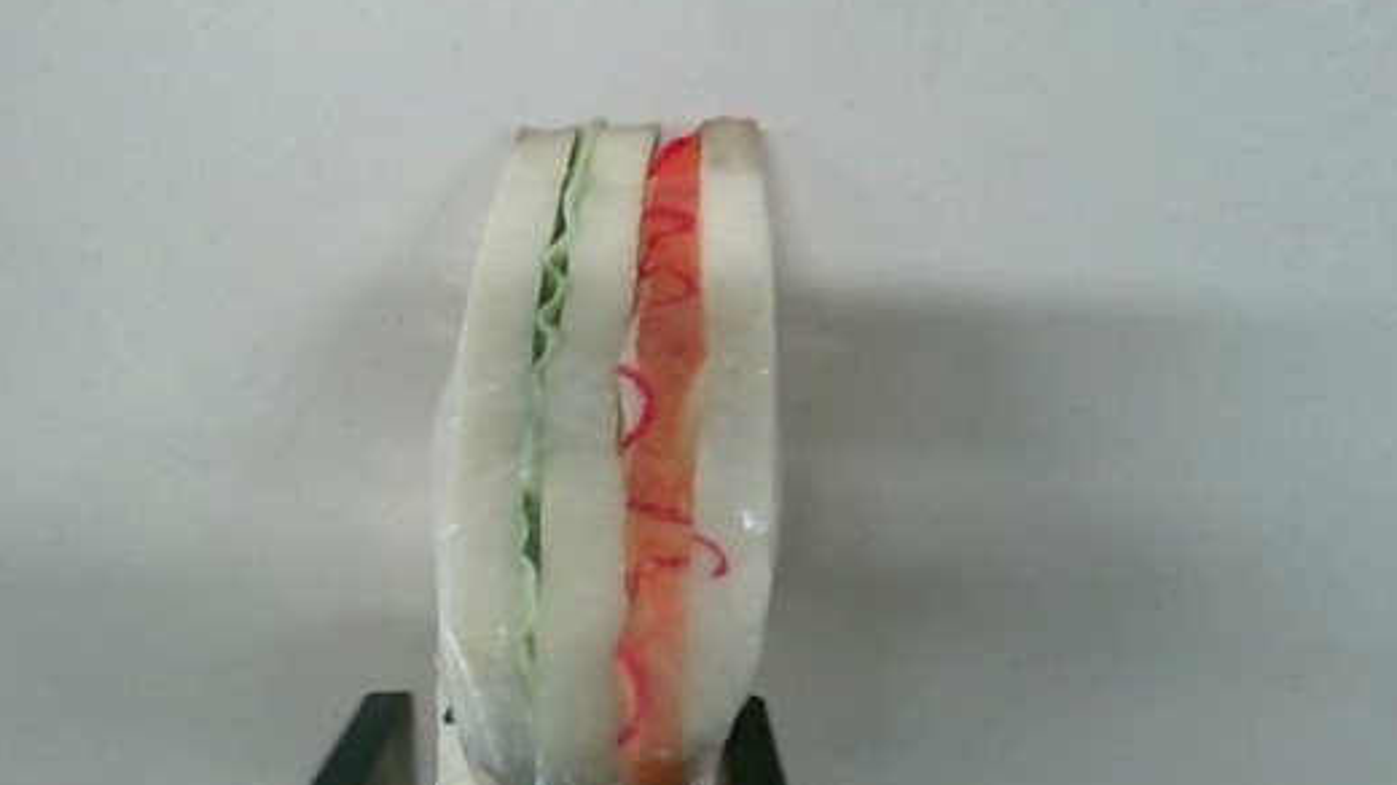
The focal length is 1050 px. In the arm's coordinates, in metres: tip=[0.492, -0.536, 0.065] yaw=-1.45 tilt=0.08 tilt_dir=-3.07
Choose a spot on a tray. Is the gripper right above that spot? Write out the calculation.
Tray: at (170, 44)
Spot straight below the gripper: (569, 743)
Offset right in the picture ≈ -0.075 m
Offset up in the picture ≈ 0.111 m
Picture right, in the arm's axes = (cos(yaw), sin(yaw)) = (cos(-1.45), sin(-1.45)) = (0.121, -0.993)
Picture up, in the arm's axes = (-sin(yaw), cos(yaw)) = (0.993, 0.121)
Move = offset right × picture right + offset up × picture up = -0.075 × (0.121, -0.993) + 0.111 × (0.993, 0.121) = (0.101, 0.088) m
Target = tip + move = (0.492, -0.536) + (0.101, 0.088) = (0.593, -0.448) m
Distance to move = √(0.101² + 0.088²) = 0.134 m
Lined up (within 0.02 m)? 0.134 ≥ 0.02, so no
